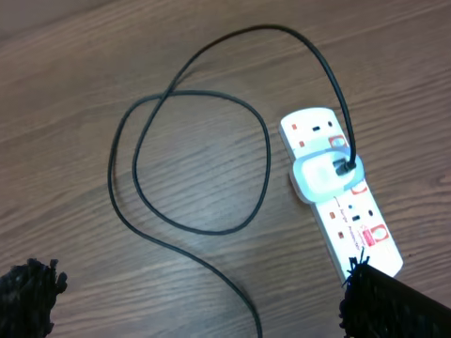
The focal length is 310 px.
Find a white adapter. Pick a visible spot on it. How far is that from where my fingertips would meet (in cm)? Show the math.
Where the fingertips would meet: at (202, 279), depth ≈ 9.5 cm
White adapter: at (354, 230), depth ≈ 32.5 cm
Forward = object depth - fingertip depth = 32.5 - 9.5 = 23.0 cm
Right of the fingertips ≈ 16.3 cm
Down from the fingertips ≈ 3.3 cm
Straight-line distance = sqrt(forward^2 + right^2 + down^2) = sqrt(23.0^2 + 16.3^2 + 3.3^2) = 28.4 cm
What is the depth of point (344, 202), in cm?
33.2
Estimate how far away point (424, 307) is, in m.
0.07
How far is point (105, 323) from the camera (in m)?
0.35
